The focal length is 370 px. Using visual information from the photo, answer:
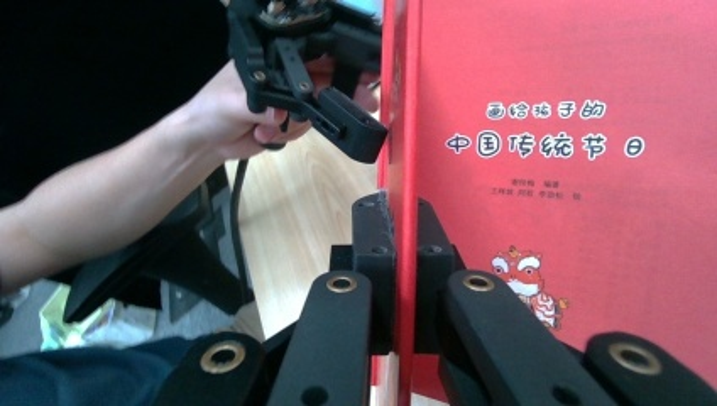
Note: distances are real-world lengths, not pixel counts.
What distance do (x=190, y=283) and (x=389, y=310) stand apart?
0.567m

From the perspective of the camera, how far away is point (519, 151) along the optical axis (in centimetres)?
19.5

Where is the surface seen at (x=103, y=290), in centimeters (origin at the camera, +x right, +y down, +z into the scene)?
(-33.2, 11.5, 47.7)

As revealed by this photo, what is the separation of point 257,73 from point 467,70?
0.373ft

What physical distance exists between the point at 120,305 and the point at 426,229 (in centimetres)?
173.3

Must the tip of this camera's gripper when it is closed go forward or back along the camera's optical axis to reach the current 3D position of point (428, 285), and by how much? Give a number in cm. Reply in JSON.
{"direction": "back", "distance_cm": 3.4}

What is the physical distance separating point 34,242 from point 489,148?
443 mm

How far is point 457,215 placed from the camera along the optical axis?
19.9 centimetres

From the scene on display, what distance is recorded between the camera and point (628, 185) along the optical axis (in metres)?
0.182

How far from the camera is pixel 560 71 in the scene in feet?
0.631

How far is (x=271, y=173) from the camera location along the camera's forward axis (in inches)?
19.60

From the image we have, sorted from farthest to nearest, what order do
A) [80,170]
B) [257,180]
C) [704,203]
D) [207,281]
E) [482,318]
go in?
1. [207,281]
2. [257,180]
3. [80,170]
4. [704,203]
5. [482,318]

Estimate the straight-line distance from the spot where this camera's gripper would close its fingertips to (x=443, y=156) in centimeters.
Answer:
10.4

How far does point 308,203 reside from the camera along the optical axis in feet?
1.410

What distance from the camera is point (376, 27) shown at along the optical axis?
0.245 meters

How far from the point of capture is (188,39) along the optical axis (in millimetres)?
489

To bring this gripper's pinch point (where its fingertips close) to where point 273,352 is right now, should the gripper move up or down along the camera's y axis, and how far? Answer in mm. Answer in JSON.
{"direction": "down", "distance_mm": 19}

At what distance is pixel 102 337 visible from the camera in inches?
57.33

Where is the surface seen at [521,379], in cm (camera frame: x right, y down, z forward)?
(2.2, 2.4, 5.0)

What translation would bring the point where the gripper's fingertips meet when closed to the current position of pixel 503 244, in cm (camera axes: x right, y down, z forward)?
(6.8, 1.6, 8.1)

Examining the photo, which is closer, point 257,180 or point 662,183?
point 662,183

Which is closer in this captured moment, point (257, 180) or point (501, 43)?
point (501, 43)

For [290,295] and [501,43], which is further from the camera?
[290,295]

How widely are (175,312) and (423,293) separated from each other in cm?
165.8

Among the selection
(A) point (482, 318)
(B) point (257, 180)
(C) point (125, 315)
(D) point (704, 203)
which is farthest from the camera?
(C) point (125, 315)

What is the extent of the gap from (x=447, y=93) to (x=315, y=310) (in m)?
0.171

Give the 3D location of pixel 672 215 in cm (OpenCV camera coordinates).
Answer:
(15.2, 0.6, 17.7)
